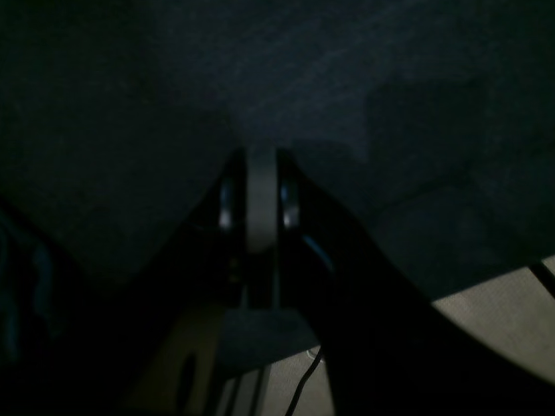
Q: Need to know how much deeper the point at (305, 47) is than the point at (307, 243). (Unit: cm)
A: 6.4 cm.
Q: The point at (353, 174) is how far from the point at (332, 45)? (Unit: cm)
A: 5.2 cm.
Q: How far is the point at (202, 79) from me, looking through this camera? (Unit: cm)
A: 14.9 cm.
